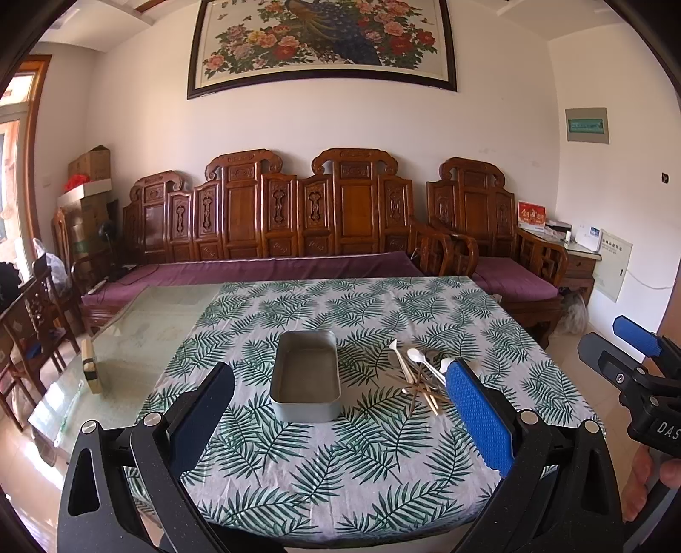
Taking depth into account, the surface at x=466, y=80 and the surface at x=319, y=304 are 1.8m apart.
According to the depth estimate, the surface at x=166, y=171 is 1.4m from the camera.
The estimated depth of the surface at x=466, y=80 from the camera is 1.2m.
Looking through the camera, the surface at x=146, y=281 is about 1.2m away.
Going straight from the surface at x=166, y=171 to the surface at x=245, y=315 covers 1.5m.
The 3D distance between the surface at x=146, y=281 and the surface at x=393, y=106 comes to 1.8m.
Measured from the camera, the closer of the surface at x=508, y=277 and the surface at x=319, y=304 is the surface at x=319, y=304.
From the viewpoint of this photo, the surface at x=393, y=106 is 1.3m away.
